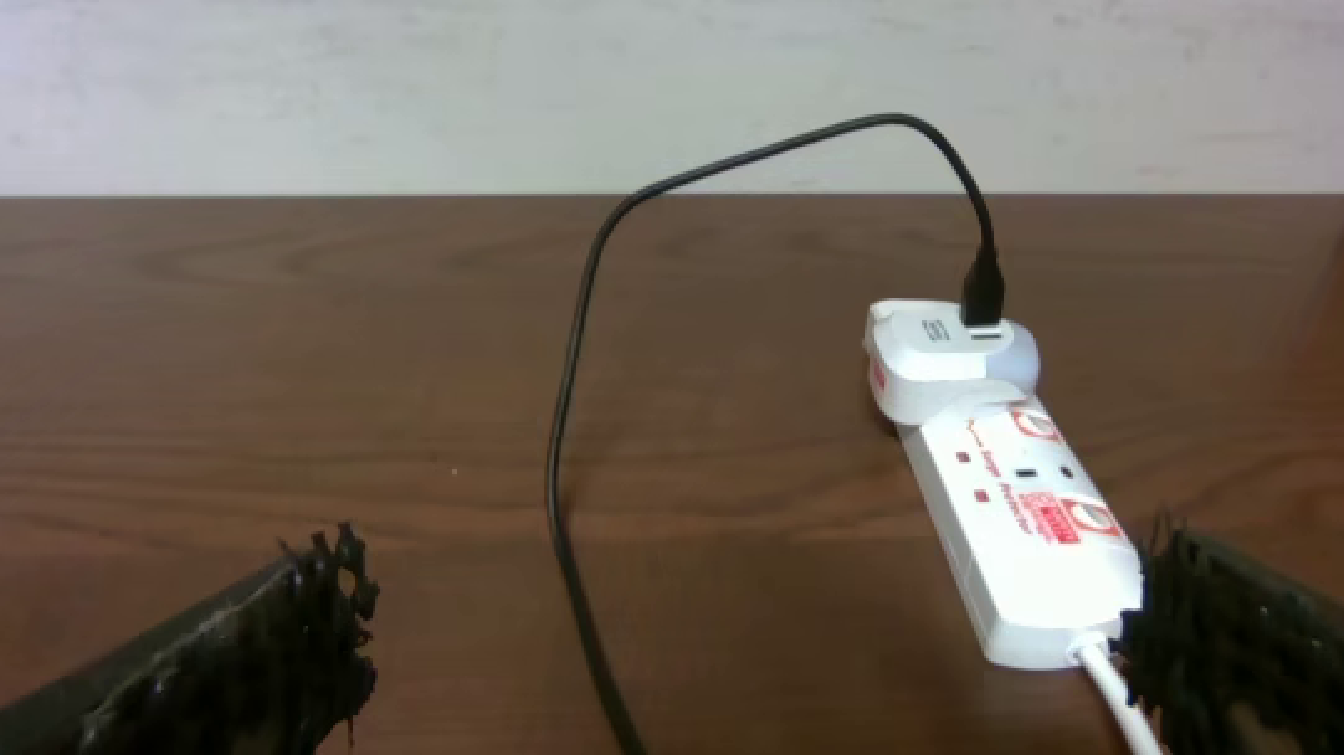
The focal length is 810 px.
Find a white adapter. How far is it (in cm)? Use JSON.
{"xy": [1042, 555], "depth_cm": 28.3}
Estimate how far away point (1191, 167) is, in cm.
64.0
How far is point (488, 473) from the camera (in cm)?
35.3
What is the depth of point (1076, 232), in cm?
57.2
